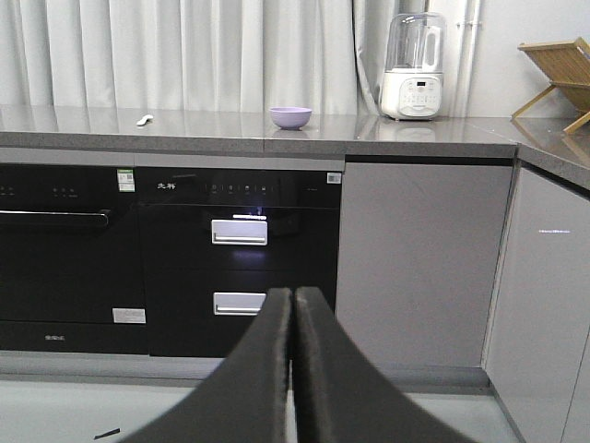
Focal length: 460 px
farther target (the spot at pixel 506,84, the spot at pixel 369,252): The spot at pixel 506,84
depth to the spot at pixel 238,286: 142 cm
nearer the camera, the spot at pixel 101,68 or the spot at pixel 129,399: The spot at pixel 129,399
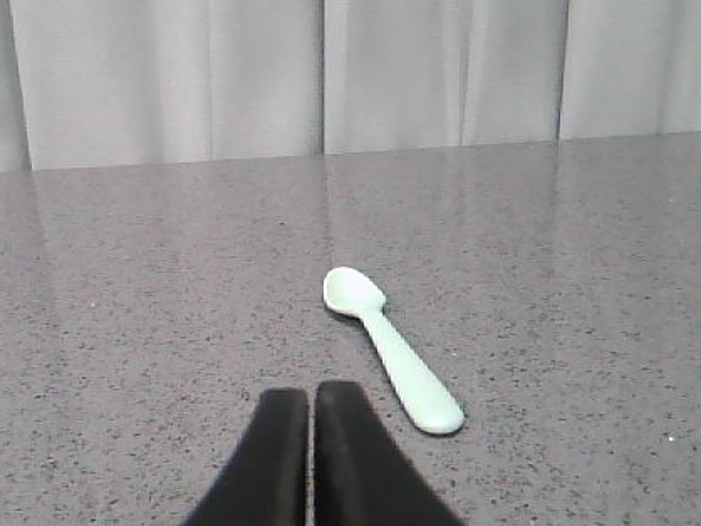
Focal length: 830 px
farther target (the spot at pixel 72,516, the spot at pixel 376,248): The spot at pixel 376,248
depth to the spot at pixel 262,386: 39 cm
nearer the camera, the spot at pixel 648,327 or the spot at pixel 166,489: The spot at pixel 166,489
